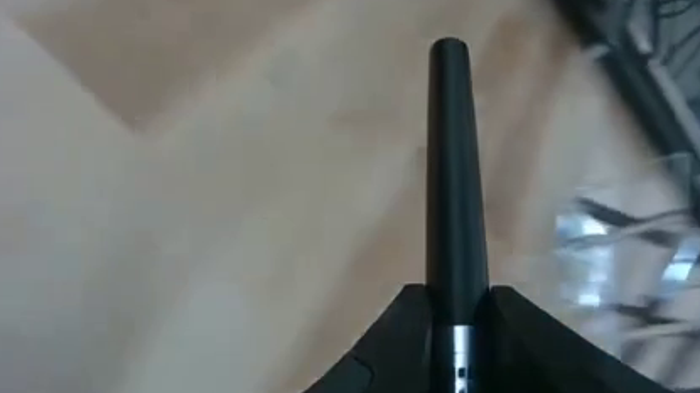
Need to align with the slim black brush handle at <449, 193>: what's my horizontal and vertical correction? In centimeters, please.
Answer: That's 0.2 cm to the left and 2.1 cm up.
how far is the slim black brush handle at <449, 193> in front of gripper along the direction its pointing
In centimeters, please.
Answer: About 0.5 cm, forward only.
